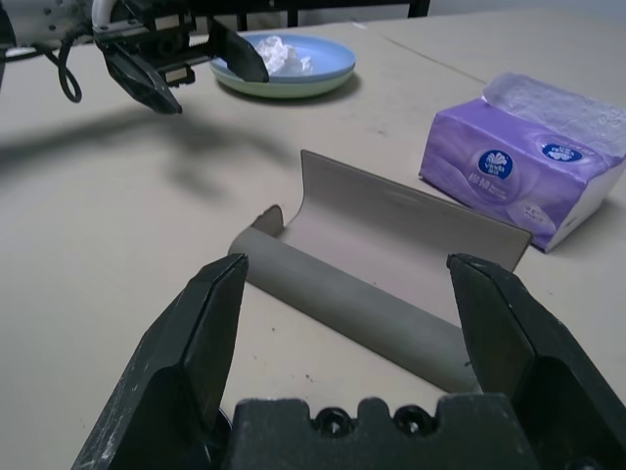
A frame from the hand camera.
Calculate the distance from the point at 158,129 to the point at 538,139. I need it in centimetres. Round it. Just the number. 35
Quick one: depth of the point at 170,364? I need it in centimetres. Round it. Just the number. 8
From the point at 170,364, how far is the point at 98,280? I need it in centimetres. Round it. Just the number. 20
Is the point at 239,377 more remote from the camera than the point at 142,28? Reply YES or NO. NO
